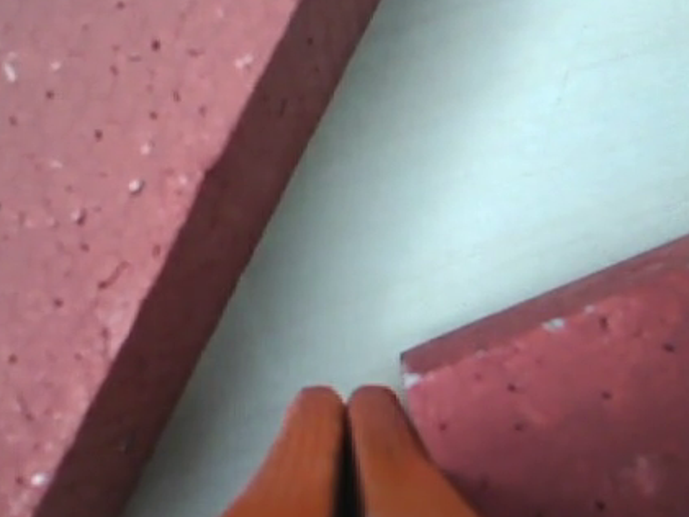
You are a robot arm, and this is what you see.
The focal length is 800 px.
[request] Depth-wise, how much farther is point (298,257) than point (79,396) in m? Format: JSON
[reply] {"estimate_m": 0.050}
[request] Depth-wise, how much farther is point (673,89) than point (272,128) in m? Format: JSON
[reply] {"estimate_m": 0.029}
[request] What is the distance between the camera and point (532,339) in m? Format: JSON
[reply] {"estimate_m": 0.098}
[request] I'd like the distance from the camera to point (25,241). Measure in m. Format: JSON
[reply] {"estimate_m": 0.092}
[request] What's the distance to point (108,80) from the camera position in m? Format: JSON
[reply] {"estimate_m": 0.093}
